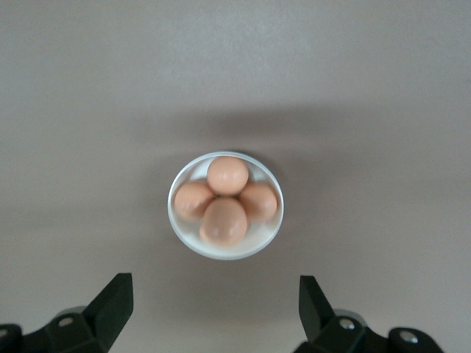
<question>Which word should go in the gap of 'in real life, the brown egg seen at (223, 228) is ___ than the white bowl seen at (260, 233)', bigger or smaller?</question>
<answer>smaller</answer>
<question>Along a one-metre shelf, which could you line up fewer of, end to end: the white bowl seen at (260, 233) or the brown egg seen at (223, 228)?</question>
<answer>the white bowl</answer>
